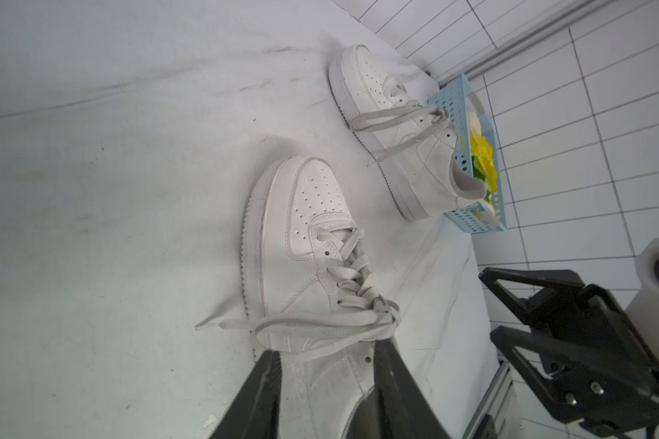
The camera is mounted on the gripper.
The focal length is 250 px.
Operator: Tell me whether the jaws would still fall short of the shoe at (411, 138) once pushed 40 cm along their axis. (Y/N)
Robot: N.
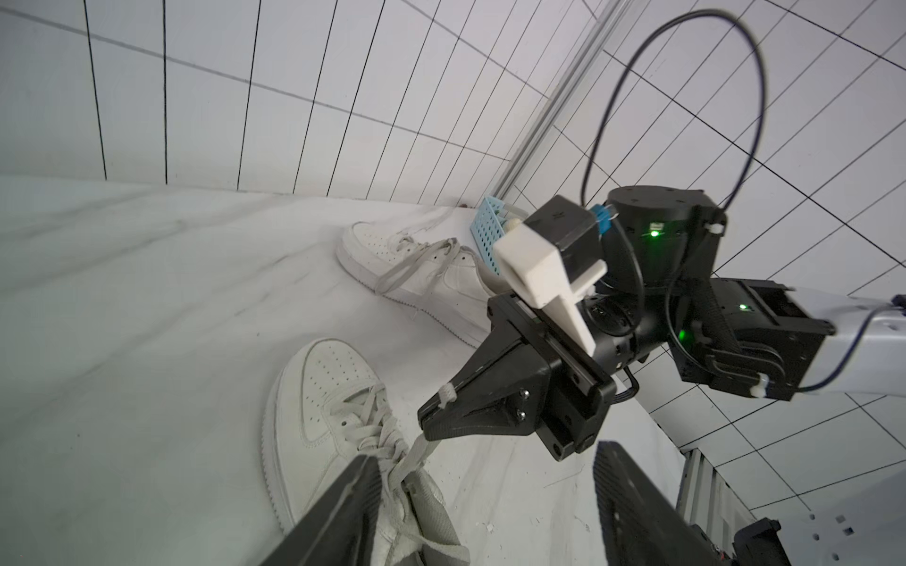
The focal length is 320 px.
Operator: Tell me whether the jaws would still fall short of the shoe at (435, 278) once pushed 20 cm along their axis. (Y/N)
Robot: Y.
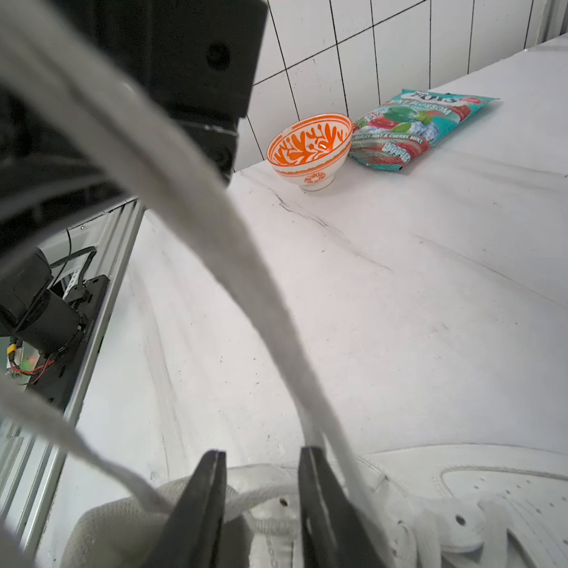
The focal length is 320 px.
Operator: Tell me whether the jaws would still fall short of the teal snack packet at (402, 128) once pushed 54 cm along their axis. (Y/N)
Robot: N.
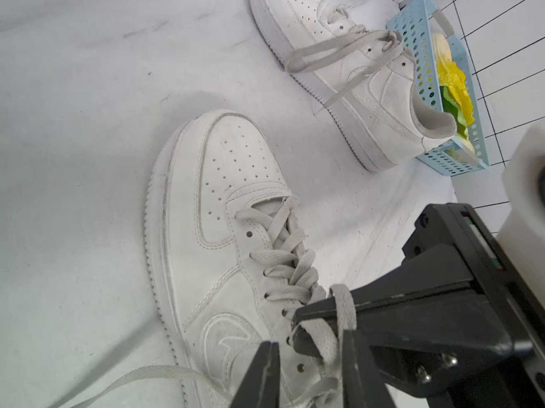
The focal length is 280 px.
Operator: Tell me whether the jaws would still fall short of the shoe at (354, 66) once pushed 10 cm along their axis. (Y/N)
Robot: Y.
